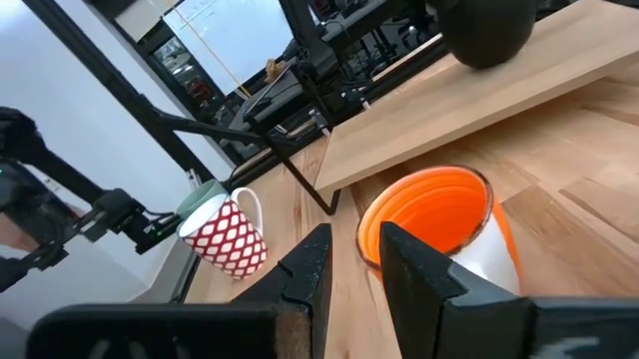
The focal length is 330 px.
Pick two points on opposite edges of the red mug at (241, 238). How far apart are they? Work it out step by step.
Real size ≈ 11.8 cm
Edges: (203, 202), (265, 260)
Apparent size = sqrt((265 - 203)^2 + (260 - 202)^2) = 85 px
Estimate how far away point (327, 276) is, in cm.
8.6
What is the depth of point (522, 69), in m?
0.376
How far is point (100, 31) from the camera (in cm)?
276.4
